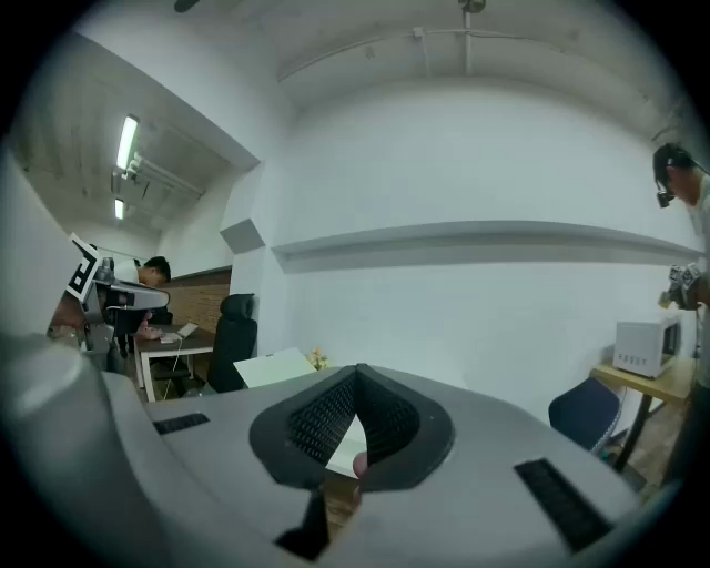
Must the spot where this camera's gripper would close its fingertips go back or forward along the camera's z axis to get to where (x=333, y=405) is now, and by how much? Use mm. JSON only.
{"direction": "back", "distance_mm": 28}

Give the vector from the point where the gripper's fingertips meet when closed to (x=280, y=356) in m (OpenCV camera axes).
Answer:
(-0.297, 0.240, 0.507)

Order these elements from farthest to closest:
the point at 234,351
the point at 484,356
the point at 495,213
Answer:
the point at 234,351, the point at 484,356, the point at 495,213

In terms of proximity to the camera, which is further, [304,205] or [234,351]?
[304,205]

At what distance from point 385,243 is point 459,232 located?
1.286ft

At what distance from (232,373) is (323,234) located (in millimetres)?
901

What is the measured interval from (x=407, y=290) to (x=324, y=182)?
79.8 cm

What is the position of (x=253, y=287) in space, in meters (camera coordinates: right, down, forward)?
(-0.651, 0.025, 0.976)

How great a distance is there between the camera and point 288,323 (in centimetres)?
106.5

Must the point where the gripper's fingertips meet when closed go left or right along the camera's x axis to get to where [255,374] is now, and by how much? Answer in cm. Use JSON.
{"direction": "left", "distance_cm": 32.7}

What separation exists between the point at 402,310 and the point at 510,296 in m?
0.55

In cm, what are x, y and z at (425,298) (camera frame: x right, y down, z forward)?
(34.5, 7.5, 79.4)

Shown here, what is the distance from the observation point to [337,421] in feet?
0.27

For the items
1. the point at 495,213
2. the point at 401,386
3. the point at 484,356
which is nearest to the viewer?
the point at 401,386

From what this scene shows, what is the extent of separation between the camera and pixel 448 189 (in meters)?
0.66

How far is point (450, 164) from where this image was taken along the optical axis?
2.179ft

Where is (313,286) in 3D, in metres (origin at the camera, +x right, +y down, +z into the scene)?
(-0.265, 0.018, 1.035)

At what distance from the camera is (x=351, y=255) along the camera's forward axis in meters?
0.97

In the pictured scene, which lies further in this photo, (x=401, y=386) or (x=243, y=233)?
(x=243, y=233)

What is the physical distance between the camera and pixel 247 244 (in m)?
1.02

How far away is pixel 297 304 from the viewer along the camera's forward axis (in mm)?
1059

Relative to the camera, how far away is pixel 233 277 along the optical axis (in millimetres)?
1081

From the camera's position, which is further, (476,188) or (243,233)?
(243,233)

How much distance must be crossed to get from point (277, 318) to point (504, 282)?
1332 mm

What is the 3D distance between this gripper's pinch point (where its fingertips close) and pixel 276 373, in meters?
0.58

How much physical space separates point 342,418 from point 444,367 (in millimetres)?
831

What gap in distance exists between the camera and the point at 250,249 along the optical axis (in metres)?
1.05
